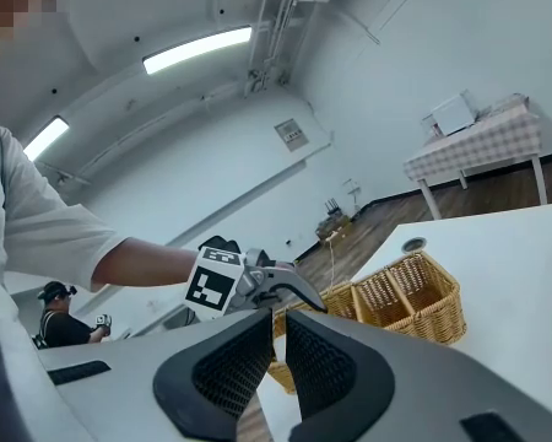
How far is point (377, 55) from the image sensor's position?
165.9 cm

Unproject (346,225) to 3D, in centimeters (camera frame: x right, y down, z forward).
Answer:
(116.8, 7.4, 296.7)

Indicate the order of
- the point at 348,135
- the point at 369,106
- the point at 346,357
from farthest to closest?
1. the point at 348,135
2. the point at 369,106
3. the point at 346,357

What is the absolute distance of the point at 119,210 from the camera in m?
2.314

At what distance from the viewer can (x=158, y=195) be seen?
8.195 feet

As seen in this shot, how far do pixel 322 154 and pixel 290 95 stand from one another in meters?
1.314

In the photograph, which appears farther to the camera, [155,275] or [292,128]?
[292,128]

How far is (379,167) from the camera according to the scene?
275.3 cm

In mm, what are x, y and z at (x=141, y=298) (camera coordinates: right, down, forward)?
(-2021, 1182, 2332)

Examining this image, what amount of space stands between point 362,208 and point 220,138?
2.895m

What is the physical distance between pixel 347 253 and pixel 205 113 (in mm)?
3090

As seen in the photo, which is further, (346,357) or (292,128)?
(292,128)

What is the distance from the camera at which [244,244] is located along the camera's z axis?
9.376ft

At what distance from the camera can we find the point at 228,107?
2.835 meters

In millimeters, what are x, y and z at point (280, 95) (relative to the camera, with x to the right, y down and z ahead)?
(82, -2368, 3097)

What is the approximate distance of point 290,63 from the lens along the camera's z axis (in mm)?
2662

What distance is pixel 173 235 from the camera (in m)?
2.544

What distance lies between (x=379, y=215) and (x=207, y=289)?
3041 mm

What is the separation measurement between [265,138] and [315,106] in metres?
1.163

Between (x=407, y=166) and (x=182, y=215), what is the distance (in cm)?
281.6

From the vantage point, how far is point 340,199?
3346 millimetres

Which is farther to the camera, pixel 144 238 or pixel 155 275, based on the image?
pixel 144 238

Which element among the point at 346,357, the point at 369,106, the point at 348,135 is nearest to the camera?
the point at 346,357
